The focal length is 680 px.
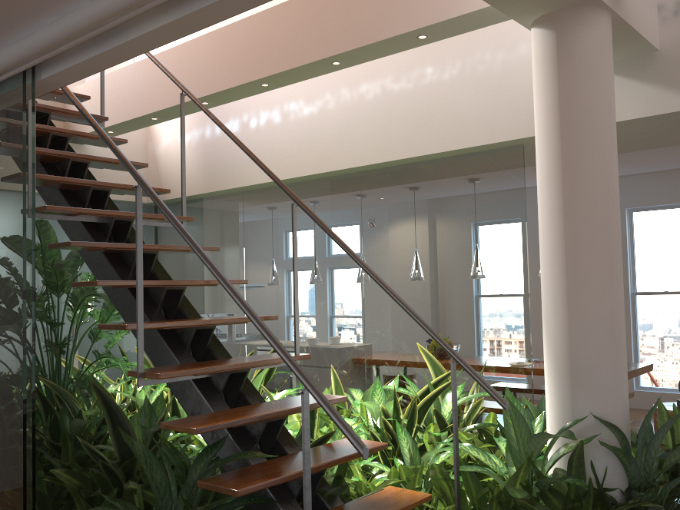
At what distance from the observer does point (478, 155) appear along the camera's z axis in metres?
4.07

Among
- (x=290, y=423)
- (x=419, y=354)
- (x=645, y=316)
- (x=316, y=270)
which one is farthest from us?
(x=645, y=316)

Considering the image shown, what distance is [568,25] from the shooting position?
8.98ft

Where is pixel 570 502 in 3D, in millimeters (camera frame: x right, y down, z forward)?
(849, 913, 2495)

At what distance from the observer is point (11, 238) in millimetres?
2554

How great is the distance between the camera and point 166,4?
6.77ft

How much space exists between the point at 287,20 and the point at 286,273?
6.30 ft

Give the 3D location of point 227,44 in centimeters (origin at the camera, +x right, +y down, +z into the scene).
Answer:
(-69, -130, 420)

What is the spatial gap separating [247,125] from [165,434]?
270 centimetres

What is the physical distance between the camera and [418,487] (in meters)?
2.81

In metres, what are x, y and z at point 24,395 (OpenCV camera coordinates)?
(-1.13, 0.50, 2.47)

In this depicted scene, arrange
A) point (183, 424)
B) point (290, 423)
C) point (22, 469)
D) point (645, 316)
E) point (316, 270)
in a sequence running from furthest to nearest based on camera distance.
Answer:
point (645, 316) → point (316, 270) → point (290, 423) → point (22, 469) → point (183, 424)

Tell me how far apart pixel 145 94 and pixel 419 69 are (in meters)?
1.93

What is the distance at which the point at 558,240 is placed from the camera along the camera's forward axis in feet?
8.99

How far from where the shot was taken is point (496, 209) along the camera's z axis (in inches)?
157

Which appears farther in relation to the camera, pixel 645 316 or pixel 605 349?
pixel 645 316

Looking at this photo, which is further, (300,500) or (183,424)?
(300,500)

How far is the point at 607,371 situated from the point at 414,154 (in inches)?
77.6

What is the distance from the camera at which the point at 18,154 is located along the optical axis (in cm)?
254

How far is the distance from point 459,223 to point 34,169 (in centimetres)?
246

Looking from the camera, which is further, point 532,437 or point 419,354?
point 419,354

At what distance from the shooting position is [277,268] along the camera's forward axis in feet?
16.9

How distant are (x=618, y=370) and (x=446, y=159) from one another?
1915 millimetres
